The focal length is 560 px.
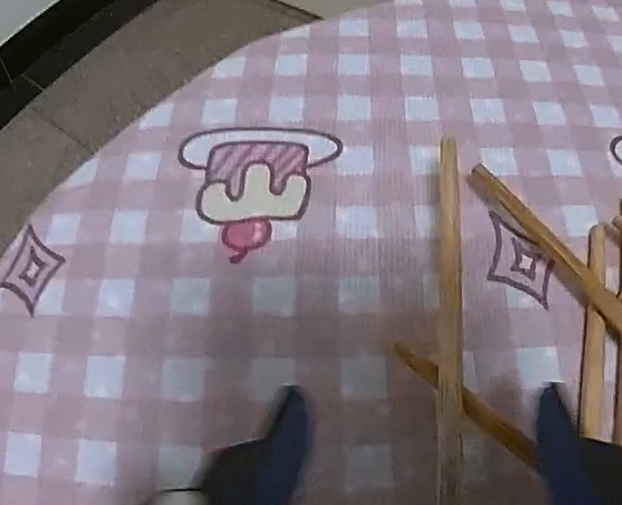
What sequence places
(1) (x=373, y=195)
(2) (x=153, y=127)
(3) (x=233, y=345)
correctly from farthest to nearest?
1. (2) (x=153, y=127)
2. (1) (x=373, y=195)
3. (3) (x=233, y=345)

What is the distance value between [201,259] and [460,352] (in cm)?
7.8

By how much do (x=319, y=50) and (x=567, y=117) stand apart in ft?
0.321

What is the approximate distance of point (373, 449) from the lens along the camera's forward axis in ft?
0.435

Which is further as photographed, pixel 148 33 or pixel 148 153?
pixel 148 33

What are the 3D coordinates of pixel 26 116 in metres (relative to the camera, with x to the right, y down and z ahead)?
(-0.694, -0.316, 1.199)

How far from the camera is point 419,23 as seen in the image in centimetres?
21.6

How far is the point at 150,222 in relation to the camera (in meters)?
0.171

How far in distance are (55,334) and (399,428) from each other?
101 millimetres

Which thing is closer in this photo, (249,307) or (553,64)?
(249,307)

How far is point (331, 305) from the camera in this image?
0.503ft

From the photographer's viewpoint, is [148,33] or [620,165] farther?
[148,33]

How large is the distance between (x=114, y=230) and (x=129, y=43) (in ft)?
4.319

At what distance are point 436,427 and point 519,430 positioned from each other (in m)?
0.022

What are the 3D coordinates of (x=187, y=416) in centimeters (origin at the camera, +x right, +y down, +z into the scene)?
(-3.3, 4.2, 13.9)

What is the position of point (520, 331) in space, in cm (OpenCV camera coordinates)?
(5.7, 2.2, 14.6)

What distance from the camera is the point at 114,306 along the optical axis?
156 millimetres

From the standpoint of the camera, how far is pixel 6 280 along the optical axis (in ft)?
0.535

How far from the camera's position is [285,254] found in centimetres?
16.3

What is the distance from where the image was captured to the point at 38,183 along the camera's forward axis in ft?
3.573

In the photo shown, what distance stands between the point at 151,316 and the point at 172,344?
1.1cm

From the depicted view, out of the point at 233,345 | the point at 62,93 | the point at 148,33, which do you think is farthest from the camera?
the point at 148,33

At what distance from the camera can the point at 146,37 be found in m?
1.313
